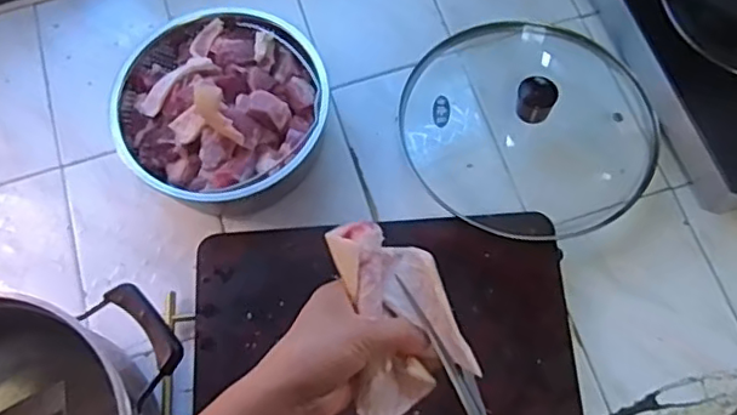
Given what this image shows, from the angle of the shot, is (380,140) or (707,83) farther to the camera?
(707,83)

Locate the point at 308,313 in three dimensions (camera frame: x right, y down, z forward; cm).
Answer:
(-3.9, 6.8, 43.7)

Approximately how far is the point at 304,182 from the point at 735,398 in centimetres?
45.8

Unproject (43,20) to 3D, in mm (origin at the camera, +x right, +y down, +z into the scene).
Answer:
(-371, -213, 786)

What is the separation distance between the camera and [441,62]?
737 mm

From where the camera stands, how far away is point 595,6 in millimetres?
770

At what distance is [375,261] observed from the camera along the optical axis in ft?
1.49

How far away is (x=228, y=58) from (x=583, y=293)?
1.399 feet

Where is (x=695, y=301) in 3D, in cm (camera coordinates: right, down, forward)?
(31.3, 9.0, 64.9)

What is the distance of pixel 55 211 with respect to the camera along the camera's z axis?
2.331 feet

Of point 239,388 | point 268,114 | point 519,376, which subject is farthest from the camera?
point 268,114

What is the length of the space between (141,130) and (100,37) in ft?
0.50

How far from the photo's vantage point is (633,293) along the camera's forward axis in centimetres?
65.4

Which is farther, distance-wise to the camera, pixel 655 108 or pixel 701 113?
pixel 701 113

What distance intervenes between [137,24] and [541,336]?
1.826ft

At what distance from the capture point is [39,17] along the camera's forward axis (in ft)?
2.58

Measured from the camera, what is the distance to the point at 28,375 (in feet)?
2.10

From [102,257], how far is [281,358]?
0.36m

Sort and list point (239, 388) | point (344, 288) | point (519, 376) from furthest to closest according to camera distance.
1. point (519, 376)
2. point (344, 288)
3. point (239, 388)

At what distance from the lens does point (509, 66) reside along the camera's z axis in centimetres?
73.9

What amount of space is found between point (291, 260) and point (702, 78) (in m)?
0.54

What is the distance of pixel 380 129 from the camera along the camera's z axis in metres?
0.71

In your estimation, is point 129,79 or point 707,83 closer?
point 129,79
